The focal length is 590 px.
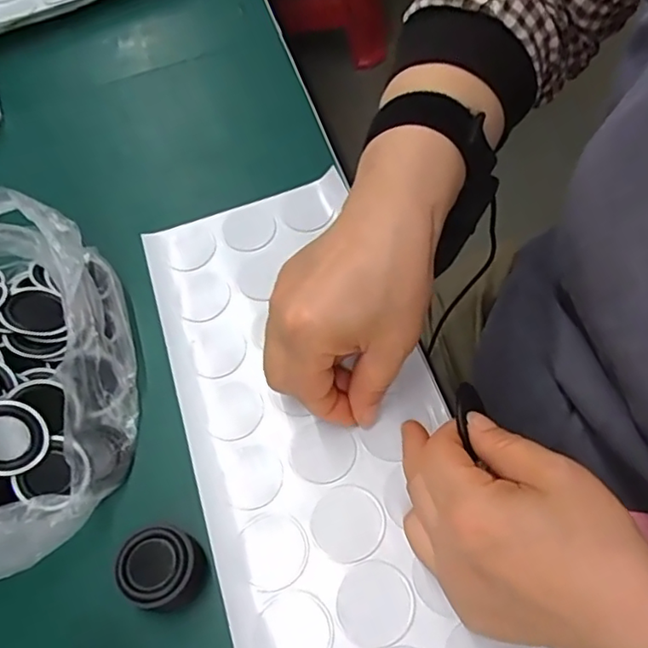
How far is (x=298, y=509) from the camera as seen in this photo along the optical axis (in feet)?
0.99

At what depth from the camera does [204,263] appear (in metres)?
0.39

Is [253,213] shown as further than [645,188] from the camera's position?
Yes

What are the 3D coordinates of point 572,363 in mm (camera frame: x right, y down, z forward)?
(149, 24, 343)

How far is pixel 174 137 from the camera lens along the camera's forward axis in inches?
18.05

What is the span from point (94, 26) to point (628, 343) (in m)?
0.49

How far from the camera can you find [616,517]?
217 millimetres

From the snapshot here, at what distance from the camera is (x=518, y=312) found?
44.0 cm

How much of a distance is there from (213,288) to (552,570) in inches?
10.11

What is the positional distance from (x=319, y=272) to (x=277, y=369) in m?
0.06

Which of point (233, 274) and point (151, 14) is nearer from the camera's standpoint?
point (233, 274)

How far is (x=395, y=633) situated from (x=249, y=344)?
180mm

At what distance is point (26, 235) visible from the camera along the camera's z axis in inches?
13.93

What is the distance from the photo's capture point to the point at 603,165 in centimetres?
26.2

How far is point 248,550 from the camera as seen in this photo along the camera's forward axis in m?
0.30

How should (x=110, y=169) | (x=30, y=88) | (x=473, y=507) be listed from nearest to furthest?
(x=473, y=507) → (x=110, y=169) → (x=30, y=88)

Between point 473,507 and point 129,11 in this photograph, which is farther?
point 129,11

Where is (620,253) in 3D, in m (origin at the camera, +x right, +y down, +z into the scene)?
(0.133, -0.031, 0.261)

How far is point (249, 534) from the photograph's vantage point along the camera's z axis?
300 mm

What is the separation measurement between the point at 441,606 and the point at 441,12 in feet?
0.96

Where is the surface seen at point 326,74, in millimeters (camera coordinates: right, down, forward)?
(9, -594, 1474)

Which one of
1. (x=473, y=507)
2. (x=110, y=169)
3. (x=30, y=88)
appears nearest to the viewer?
(x=473, y=507)

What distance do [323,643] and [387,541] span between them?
0.188ft
